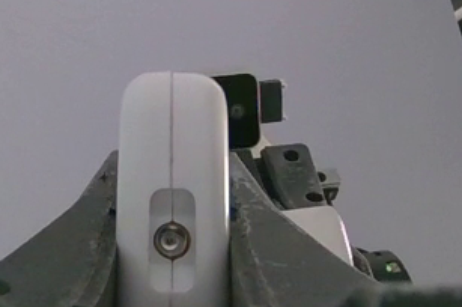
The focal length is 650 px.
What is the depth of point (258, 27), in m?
0.950
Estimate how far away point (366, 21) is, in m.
0.963
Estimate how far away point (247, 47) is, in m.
0.943
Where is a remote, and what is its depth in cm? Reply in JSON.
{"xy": [172, 176], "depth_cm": 9.7}
